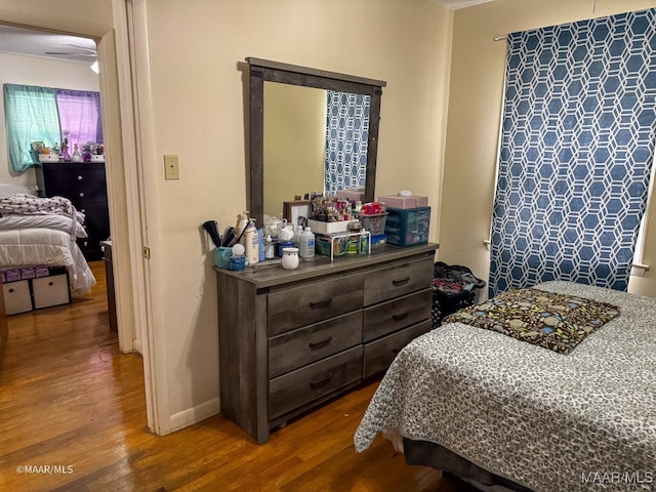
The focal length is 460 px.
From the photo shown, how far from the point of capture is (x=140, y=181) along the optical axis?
1999 millimetres

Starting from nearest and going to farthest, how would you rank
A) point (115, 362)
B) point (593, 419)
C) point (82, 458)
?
point (593, 419)
point (82, 458)
point (115, 362)

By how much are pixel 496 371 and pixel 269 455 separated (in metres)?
1.15

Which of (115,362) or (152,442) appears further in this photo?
(115,362)

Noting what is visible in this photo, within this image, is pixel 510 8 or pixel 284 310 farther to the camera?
pixel 510 8

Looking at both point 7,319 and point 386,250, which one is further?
point 7,319

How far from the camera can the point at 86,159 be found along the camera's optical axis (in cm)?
575

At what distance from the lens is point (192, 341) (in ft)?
7.47

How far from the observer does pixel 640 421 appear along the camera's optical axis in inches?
48.1

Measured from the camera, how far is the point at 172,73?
2.00 meters

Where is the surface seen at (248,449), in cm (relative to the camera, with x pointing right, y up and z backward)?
(-37, -94, -212)

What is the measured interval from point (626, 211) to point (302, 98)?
1954mm

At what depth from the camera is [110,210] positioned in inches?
119

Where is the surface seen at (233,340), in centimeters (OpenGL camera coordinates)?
(-46, -46, -222)

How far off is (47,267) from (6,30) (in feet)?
7.63

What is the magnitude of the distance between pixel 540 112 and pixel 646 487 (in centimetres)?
235

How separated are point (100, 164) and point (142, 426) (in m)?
4.36

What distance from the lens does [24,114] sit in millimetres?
5547

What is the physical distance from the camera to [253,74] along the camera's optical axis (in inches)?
86.3

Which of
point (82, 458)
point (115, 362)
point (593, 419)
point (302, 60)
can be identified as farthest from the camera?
point (115, 362)

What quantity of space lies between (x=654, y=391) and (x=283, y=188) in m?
1.80

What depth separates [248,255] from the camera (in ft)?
7.28

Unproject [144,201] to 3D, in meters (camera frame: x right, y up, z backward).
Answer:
(-0.81, 0.20, -2.01)
